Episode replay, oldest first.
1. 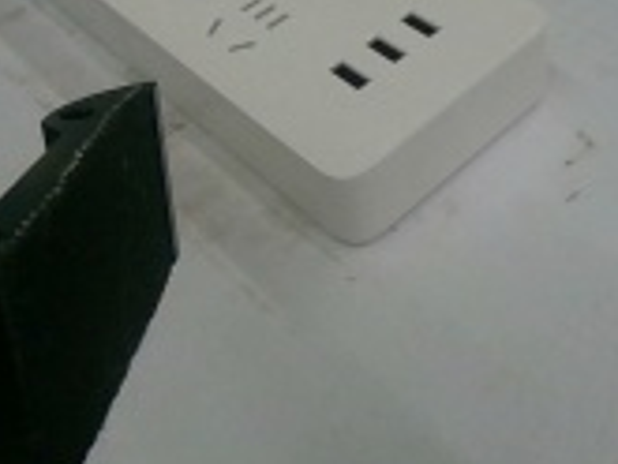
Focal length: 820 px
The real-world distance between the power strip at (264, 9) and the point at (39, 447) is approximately 0.191 meters.
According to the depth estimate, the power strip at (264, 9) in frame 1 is 0.249 meters from the camera.
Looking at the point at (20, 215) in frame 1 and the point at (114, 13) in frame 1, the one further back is the point at (114, 13) in frame 1.
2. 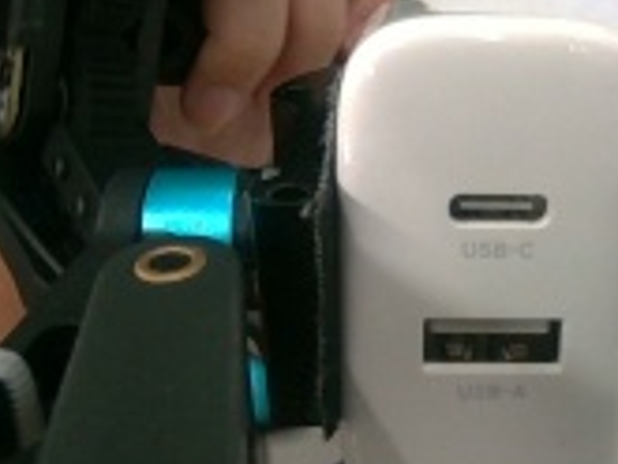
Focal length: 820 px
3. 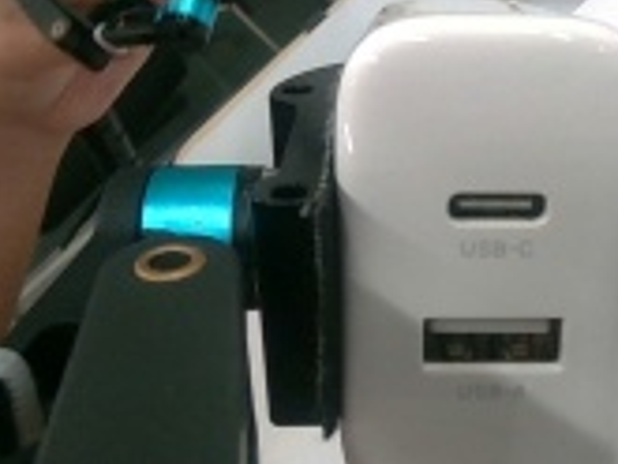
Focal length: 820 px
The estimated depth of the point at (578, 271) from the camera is 0.089 meters.
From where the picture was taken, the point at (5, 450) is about 0.074 meters away.
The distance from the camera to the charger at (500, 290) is 0.091 meters.
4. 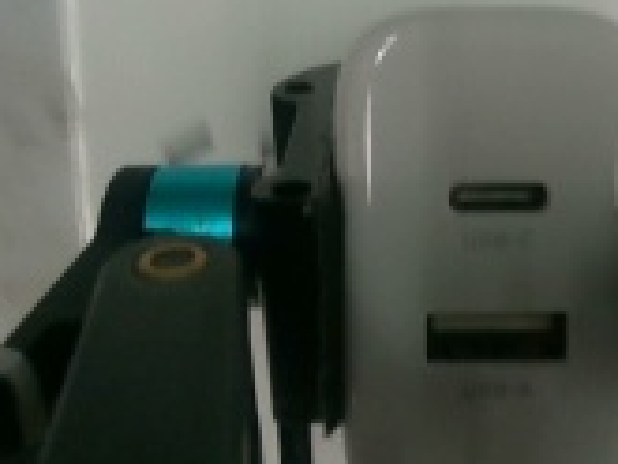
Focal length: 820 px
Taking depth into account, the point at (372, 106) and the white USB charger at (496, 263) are 0.022 meters apart.
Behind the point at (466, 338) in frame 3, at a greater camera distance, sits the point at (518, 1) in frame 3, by 0.275 meters.
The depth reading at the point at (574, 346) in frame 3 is 0.091 meters.
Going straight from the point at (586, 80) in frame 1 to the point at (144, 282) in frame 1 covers 0.189 meters.
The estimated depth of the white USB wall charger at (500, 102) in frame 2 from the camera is 0.086 meters.
